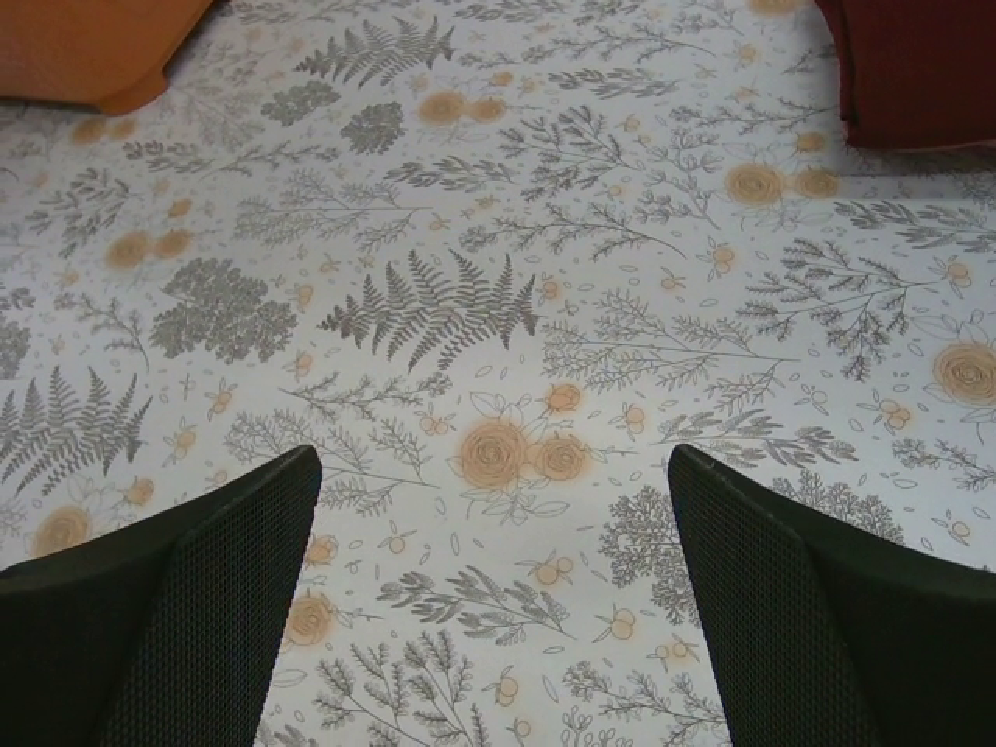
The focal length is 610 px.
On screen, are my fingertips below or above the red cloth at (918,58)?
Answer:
Below
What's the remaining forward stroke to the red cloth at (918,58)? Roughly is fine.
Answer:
30 centimetres
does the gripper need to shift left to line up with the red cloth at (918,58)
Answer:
Nope
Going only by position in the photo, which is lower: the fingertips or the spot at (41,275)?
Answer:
The fingertips
